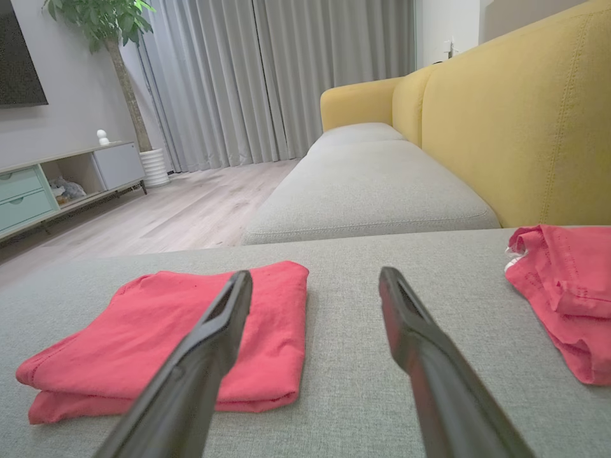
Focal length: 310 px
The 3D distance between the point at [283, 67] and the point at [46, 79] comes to 2.13 m.
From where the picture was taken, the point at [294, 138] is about 3.76 m away.
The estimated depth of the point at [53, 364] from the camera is 0.24 m.
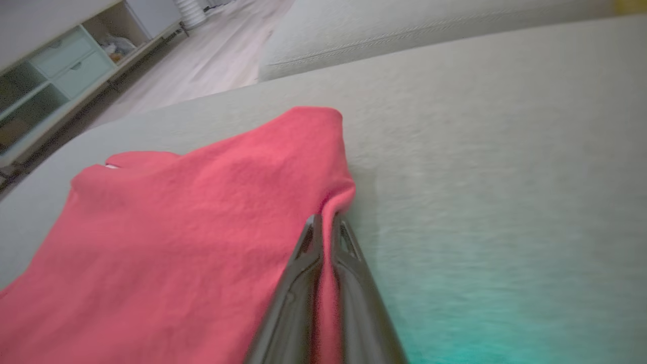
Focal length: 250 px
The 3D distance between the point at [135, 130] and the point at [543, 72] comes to 0.41 m.
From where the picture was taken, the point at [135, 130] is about 0.31 m away.
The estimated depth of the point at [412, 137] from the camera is 0.14 m.
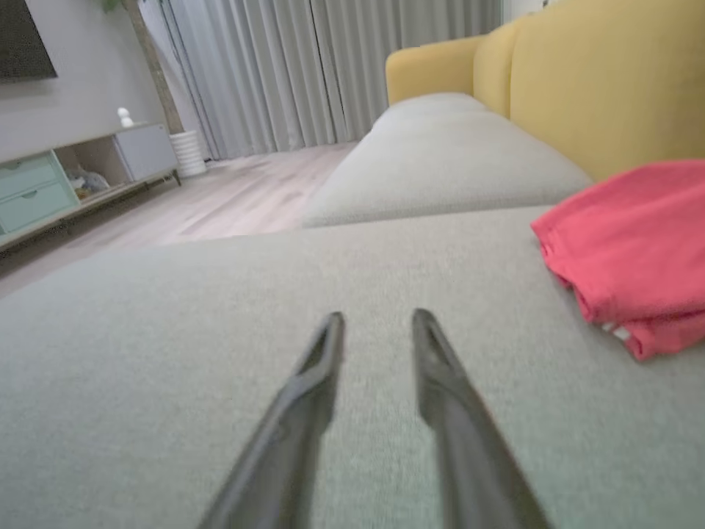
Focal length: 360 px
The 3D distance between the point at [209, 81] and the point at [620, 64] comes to 3.92 m.
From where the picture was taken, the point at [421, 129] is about 1.14 m away.
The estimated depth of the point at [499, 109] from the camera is 1.57 m.
